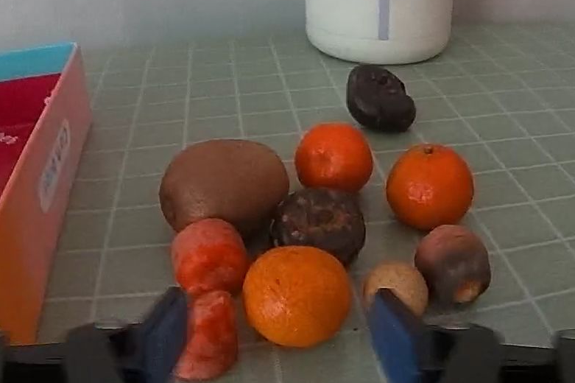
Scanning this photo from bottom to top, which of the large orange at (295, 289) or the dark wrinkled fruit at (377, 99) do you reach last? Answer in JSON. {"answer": "the dark wrinkled fruit"}
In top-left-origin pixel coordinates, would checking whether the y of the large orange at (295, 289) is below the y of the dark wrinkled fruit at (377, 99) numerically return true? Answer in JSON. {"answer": "no"}
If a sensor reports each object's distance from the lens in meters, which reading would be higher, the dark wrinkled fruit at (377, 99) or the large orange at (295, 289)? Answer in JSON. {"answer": "the dark wrinkled fruit"}
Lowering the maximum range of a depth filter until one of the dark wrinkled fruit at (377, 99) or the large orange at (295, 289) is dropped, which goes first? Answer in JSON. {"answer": "the dark wrinkled fruit"}
